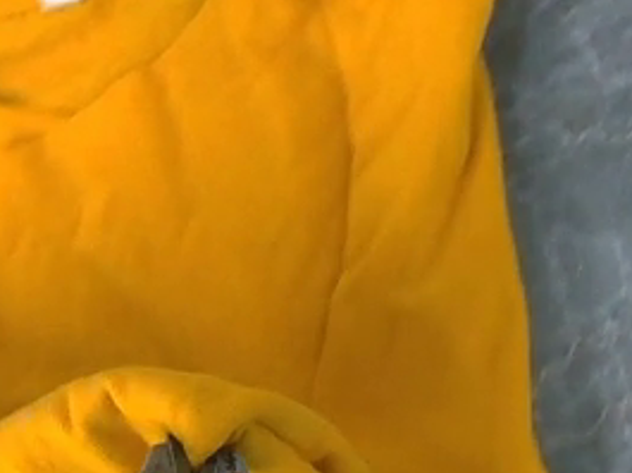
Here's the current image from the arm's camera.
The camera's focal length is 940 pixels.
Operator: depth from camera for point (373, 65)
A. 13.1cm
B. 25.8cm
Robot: B
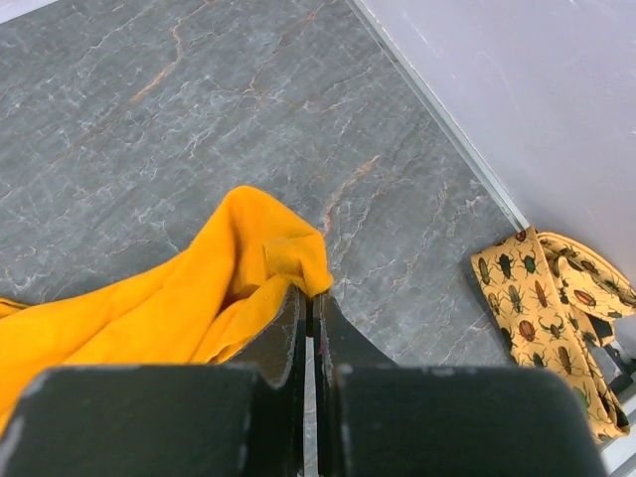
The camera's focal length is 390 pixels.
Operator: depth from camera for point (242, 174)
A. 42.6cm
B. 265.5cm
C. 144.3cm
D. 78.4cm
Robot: A
